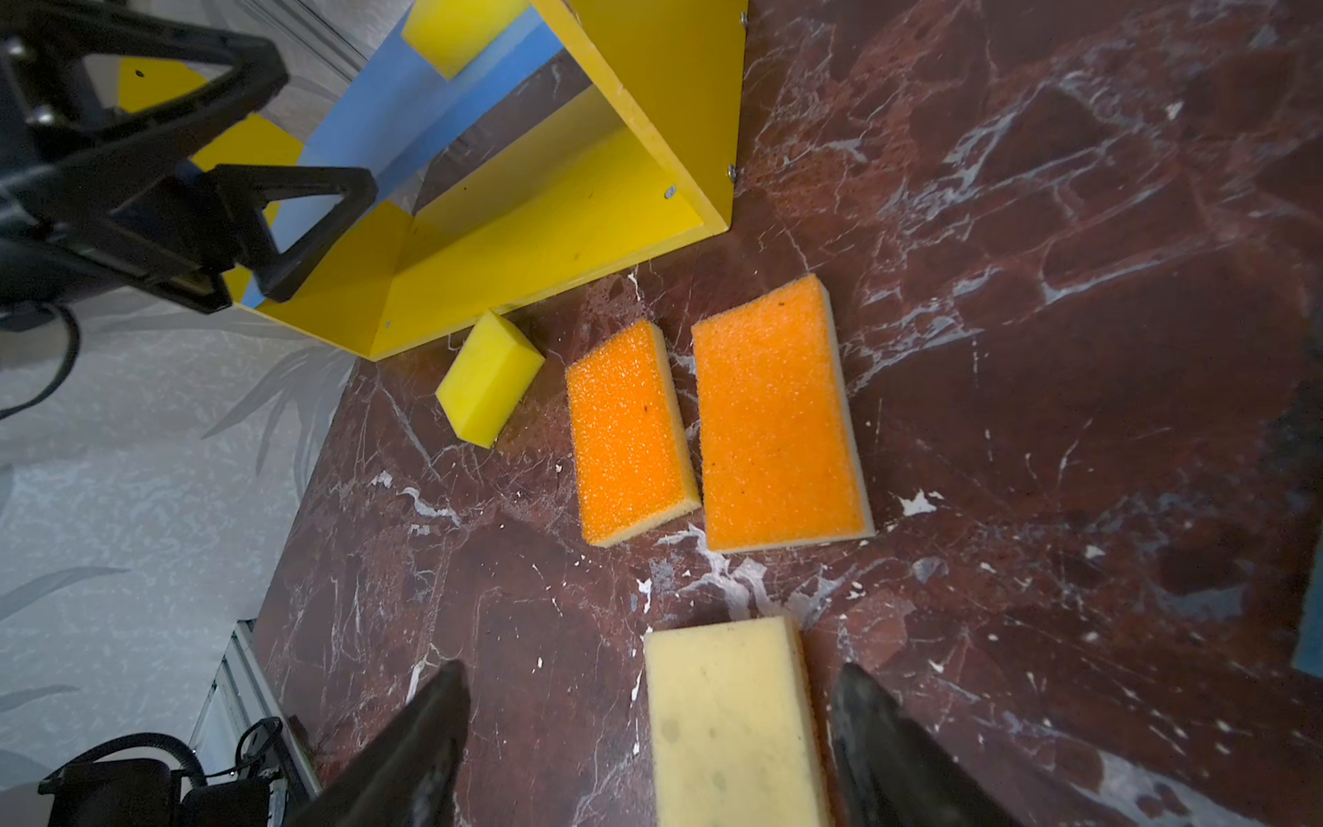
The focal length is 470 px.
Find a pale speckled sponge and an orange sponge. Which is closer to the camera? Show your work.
Pale speckled sponge: pixel (737, 765), depth ≈ 17.9 cm
Orange sponge: pixel (783, 475), depth ≈ 20.3 cm
Depths: 17.9 < 20.3
Closer: pale speckled sponge
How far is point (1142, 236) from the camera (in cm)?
16.9
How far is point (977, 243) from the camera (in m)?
0.202
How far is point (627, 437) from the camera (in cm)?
26.6
